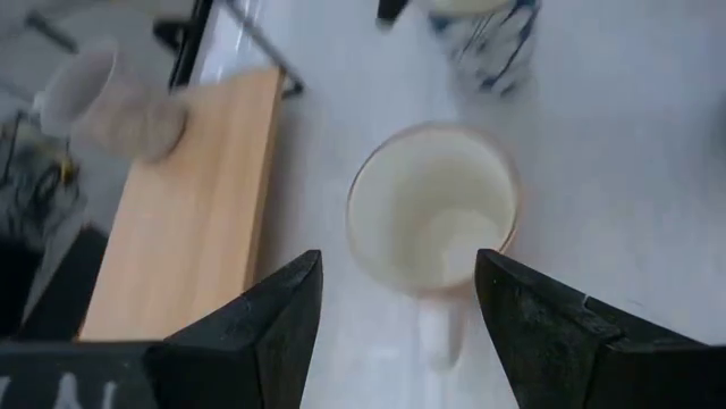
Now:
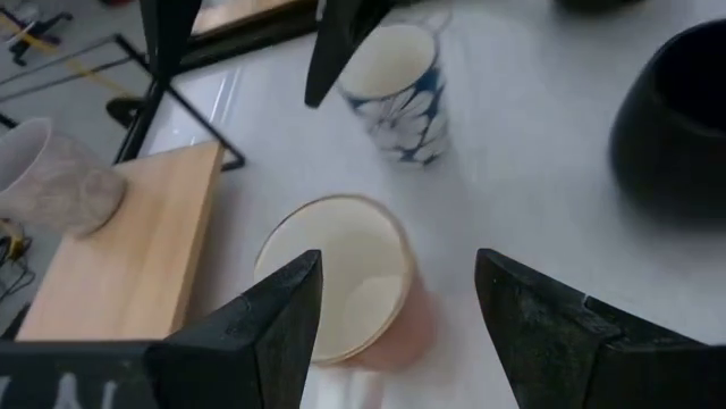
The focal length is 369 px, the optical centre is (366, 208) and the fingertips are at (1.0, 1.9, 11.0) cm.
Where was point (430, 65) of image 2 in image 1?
out of view
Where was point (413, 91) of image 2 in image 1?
[510, 10]
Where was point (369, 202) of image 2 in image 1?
[472, 134]
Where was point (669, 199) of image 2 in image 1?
out of view
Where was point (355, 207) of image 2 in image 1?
[456, 139]
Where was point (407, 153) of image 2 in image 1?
[488, 82]
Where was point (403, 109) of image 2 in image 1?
[496, 31]
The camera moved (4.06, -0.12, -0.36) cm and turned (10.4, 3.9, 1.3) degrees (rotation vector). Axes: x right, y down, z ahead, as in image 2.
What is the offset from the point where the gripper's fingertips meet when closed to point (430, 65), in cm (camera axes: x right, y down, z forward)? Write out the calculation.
Match in image 1: out of view, so can't triangulate
Depth ≈ 26.3 cm
Right of the camera = (x − centre x) × depth ÷ focal length = (430 − 366) × 26.3 ÷ 369 = 4.6 cm
Down from the camera = (y − centre y) × depth ÷ focal length = (65 − 208) × 26.3 ÷ 369 = -10.2 cm
From the fingertips = (right, down, depth) − fingertips = (4.6, -10.2, 26.3) − (1.0, 1.9, 11.0) = (3.6, -12.1, 15.3) cm
Is that point where the fingertips would close? no
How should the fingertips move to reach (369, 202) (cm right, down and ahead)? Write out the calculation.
Match in image 1: (472, 134)
Lens distortion: small
Corrected for the turn = (472, 134) rotated by (-10.4, -3.9, -1.3) degrees = (443, 201)
Shift in x = 443 − 369 = 74 px
Pixels from centre = 443 − 366 = 77 px
Depth = (focal length × move right − pixels from centre × move ahead) ÷ shift = (369 × 4.06 − 77 × (-0.36)) ÷ 74 = (1498.14 − (-27.72)) ÷ 74 = 1525.86 ÷ 74 = 20.6 cm
Right of the camera = (x − centre x) × depth ÷ focal length = (369 − 366) × 20.6 ÷ 369 = 0.2 cm
Down from the camera = (y − centre y) × depth ÷ focal length = (202 − 208) × 20.6 ÷ 369 = -0.3 cm
From the fingertips = (right, down, depth) − fingertips = (0.2, -0.3, 20.6) − (1.0, 1.9, 11.0) = (-0.8, -2.2, 9.6) cm
Is that point where the fingertips would close? no
